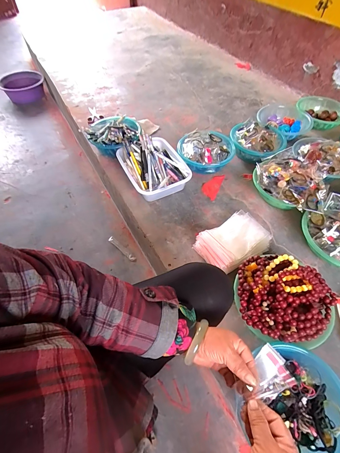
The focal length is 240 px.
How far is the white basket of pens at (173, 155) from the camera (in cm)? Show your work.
Endpoints: (121, 147), (154, 201)
Physical size ≈ 23.6 cm
Size in pixels = √((154 - 121)² + (201 - 147)²) = 63 px
Distance from the camera = focal length × physical size / size in pixels = 240 × 23.6 / 63 = 89.9 cm
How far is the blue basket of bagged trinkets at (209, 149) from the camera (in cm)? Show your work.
Endpoints: (177, 151), (235, 151)
Physical size ≈ 23.3 cm
Size in pixels = 235 - 177 = 58 px
Distance from the camera = focal length × physical size / size in pixels = 240 × 23.3 / 58 = 96.4 cm
